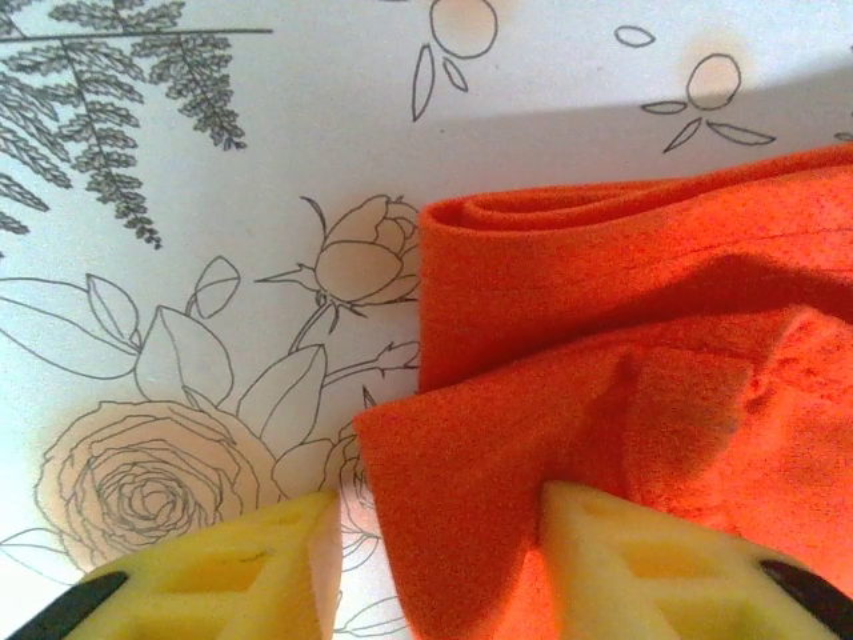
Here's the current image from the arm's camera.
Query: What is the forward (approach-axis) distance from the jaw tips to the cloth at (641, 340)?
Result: around 0.2 in
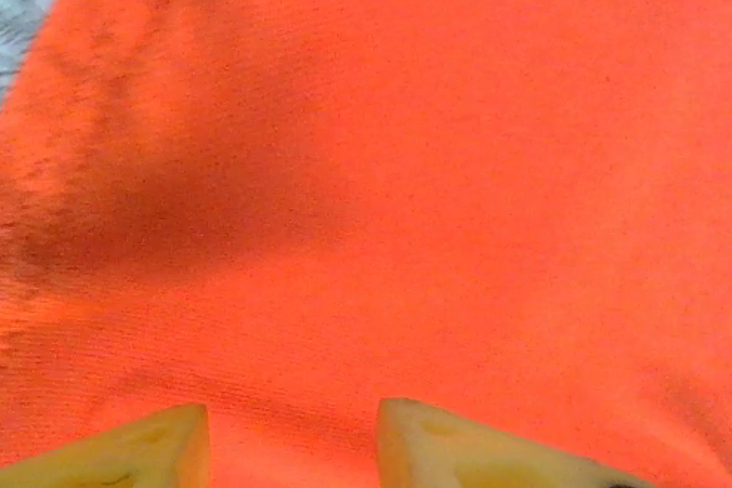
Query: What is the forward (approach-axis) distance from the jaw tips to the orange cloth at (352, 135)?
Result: around 2.7 in
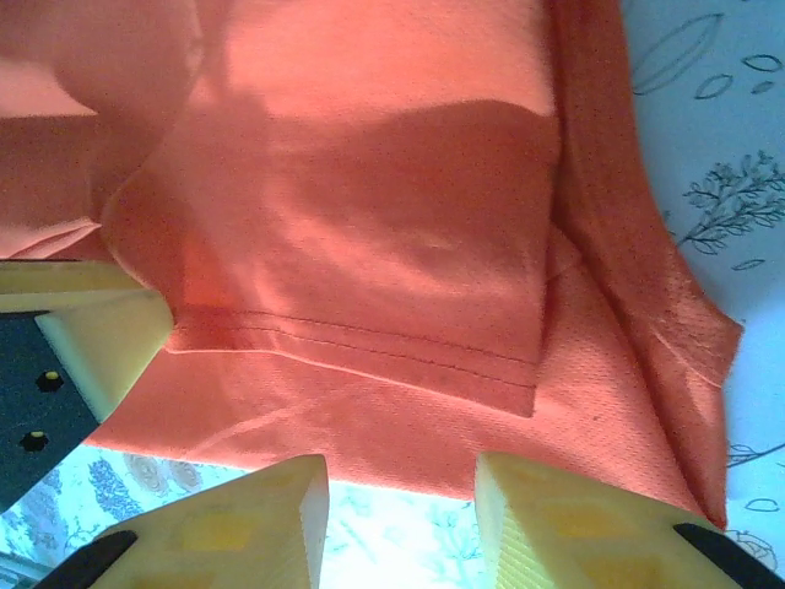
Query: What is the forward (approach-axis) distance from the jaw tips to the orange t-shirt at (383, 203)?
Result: around 2.4 in
